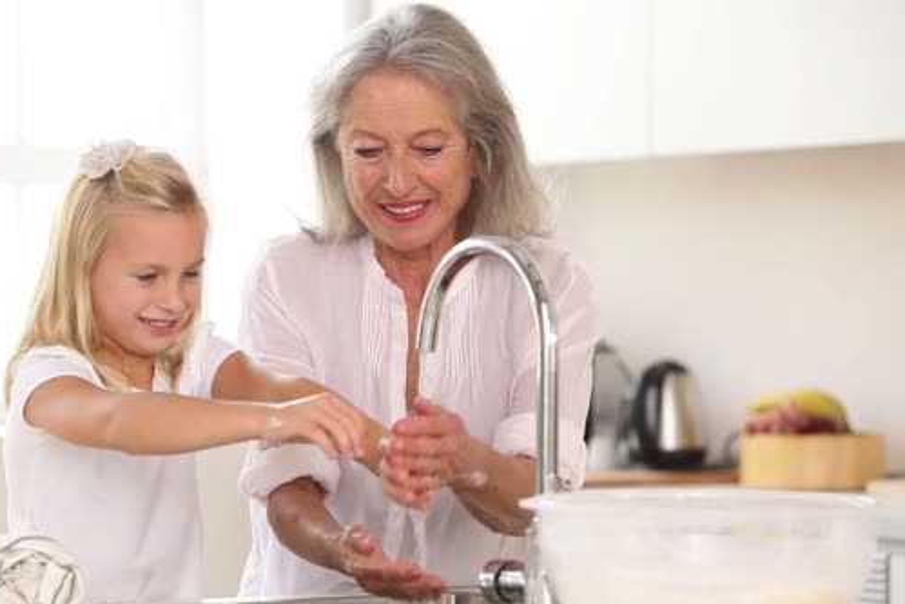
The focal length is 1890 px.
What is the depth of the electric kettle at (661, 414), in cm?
378.5
